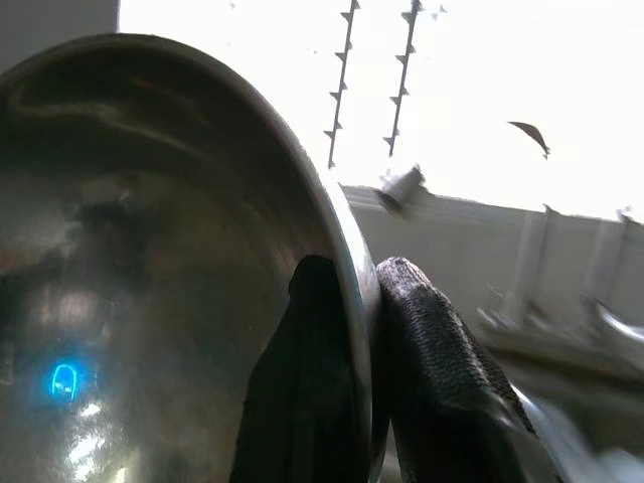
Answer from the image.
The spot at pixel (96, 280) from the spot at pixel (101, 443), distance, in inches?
2.2
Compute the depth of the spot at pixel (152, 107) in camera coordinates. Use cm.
11.6
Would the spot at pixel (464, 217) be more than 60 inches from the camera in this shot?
no
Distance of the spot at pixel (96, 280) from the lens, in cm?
14.6
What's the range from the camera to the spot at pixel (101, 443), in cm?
13.6
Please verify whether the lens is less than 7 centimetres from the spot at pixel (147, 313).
no
